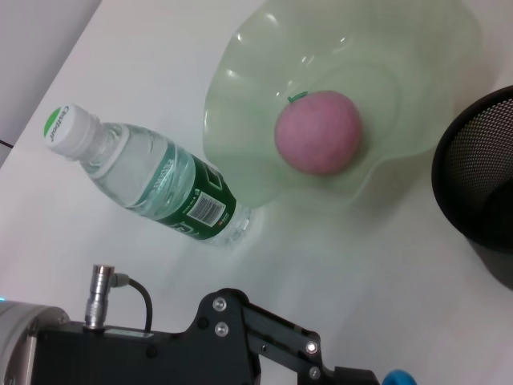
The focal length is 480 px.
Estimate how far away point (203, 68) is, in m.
0.529
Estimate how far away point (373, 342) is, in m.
0.323
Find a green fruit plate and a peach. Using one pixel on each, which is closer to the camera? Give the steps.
Green fruit plate: at (385, 48), depth ≈ 39.9 cm
Peach: at (317, 130), depth ≈ 34.6 cm
Comparison: 34.6 < 39.9
Answer: peach
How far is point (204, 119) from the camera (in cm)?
41.4
